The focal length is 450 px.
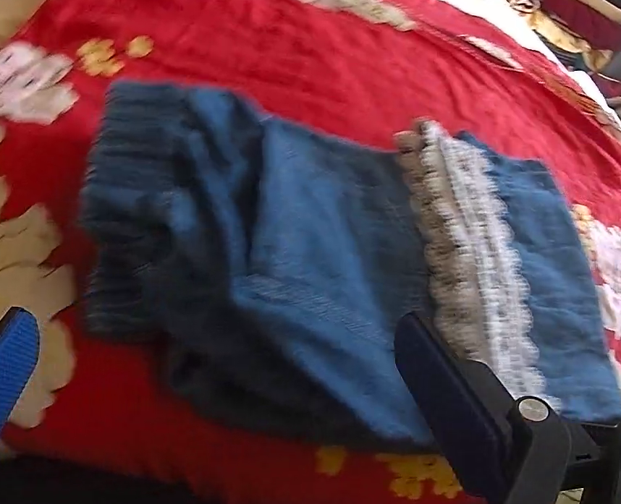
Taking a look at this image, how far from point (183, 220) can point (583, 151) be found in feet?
1.813

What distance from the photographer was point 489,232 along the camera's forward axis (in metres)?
0.262

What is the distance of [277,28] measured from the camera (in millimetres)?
357

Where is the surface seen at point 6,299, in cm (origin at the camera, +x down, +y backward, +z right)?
(2.4, -15.5, -12.5)

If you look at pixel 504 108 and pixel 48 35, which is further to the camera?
pixel 504 108

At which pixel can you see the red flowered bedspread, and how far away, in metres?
(292, 33), 0.363 metres

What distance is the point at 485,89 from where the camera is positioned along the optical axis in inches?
18.88

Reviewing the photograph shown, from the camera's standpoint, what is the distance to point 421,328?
0.106m

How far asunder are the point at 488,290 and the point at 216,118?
0.170 meters

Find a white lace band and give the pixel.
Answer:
(473,244)

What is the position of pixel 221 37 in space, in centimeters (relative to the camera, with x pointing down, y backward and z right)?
(-17.3, -32.5, -6.7)

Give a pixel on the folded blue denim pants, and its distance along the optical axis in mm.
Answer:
(314,250), 193 mm

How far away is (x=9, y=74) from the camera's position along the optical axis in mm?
217

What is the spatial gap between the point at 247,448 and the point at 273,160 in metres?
0.127

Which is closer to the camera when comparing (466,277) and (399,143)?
(466,277)

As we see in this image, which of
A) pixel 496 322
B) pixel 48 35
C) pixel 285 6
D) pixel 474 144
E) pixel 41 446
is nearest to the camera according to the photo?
pixel 41 446

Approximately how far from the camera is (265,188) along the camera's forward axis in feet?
0.602

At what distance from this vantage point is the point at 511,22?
0.918 m

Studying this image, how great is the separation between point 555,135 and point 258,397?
520 mm

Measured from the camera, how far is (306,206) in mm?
204
